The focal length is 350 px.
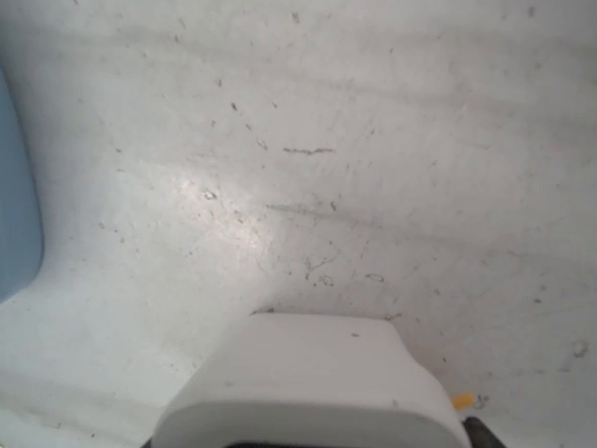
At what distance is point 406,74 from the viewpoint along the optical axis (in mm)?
82

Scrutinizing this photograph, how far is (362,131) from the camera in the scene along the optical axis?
8.7 centimetres

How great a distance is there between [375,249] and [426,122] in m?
0.033

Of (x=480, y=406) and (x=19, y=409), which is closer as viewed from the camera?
(x=480, y=406)

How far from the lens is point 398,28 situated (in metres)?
0.080

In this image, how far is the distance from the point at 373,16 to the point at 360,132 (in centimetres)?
2.4

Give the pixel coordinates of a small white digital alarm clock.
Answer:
[313,396]

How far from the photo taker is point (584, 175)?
0.078 m

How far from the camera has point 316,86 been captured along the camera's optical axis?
0.088 meters

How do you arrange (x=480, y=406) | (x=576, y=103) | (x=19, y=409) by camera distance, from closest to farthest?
(x=576, y=103), (x=480, y=406), (x=19, y=409)

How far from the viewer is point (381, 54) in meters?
0.082

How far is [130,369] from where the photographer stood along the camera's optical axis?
0.123 metres

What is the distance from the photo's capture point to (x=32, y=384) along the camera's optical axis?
136 millimetres

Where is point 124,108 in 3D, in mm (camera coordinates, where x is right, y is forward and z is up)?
(-47, 101, 29)

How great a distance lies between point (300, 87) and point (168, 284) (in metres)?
0.068

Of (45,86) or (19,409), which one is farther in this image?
(19,409)

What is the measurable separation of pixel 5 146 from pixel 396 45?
104 mm

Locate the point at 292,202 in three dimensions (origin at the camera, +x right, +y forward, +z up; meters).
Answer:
(-0.001, 0.096, 0.005)
